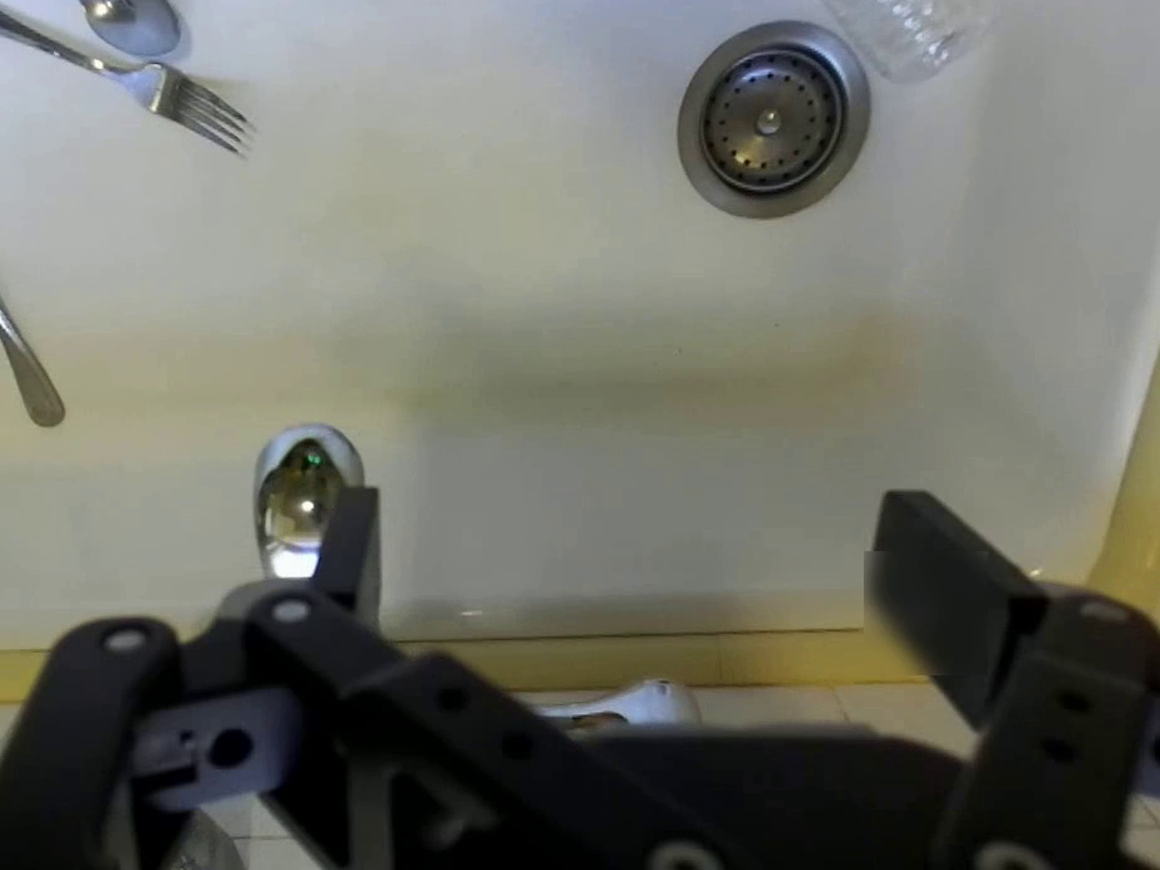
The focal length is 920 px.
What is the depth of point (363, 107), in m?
0.545
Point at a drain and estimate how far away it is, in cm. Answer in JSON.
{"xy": [773, 118], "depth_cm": 55.4}
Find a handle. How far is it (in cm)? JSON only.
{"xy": [43, 403], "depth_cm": 62.5}
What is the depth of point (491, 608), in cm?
50.8
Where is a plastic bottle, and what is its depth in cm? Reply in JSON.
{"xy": [913, 11], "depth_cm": 48.6}
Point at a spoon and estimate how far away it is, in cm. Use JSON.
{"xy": [132, 18], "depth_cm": 51.4}
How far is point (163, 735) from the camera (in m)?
0.106
